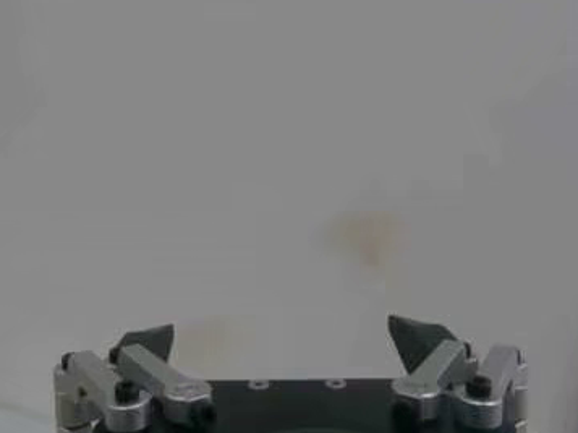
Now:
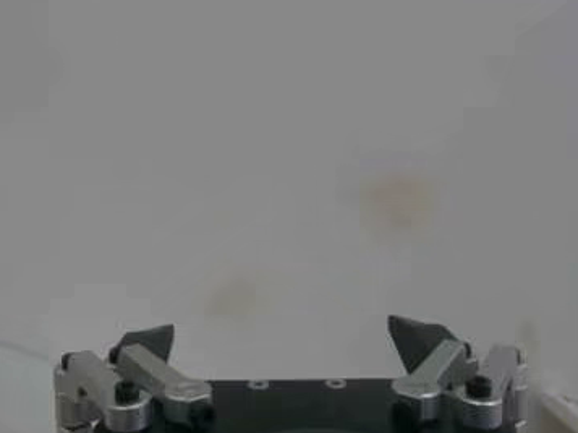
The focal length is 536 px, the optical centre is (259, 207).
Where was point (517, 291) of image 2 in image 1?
[488, 330]
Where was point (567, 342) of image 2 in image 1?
[538, 382]
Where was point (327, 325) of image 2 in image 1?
[296, 366]
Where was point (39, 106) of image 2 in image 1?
out of view
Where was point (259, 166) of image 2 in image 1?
[226, 202]
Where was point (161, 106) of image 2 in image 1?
[124, 140]
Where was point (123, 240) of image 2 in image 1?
[84, 279]
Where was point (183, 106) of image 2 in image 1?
[148, 140]
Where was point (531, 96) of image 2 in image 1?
[500, 134]
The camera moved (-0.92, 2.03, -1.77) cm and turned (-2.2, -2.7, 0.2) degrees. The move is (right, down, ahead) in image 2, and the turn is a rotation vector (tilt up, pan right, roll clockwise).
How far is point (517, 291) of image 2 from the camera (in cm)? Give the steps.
Same point in image 1: (488, 330)
Lens distortion: small
Without the rotation = (488, 330) rotated by (2.2, 2.7, -0.2) degrees = (517, 310)
Shift in y = 310 - 291 = 19 px
Pixels from centre = 310 - 207 = 103 px
Depth = (focal length * move down - pixels from centre * move ahead) / shift = (536 * 2.03 - 103 * (-1.77)) / 19 = (1088.08 - (-182.31)) / 19 = 1270.39 / 19 = 66.9 cm
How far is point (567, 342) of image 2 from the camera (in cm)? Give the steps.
Same point in image 1: (538, 382)
Lens distortion: small
Without the rotation = (538, 382) rotated by (2.2, 2.7, -0.2) degrees = (568, 363)
Shift in y = 363 - 342 = 21 px
Pixels from centre = 363 - 207 = 156 px
Depth = (focal length * move down - pixels from centre * move ahead) / shift = (536 * 2.03 - 156 * (-1.77)) / 21 = (1088.08 - (-276.12)) / 21 = 1364.2 / 21 = 65.0 cm
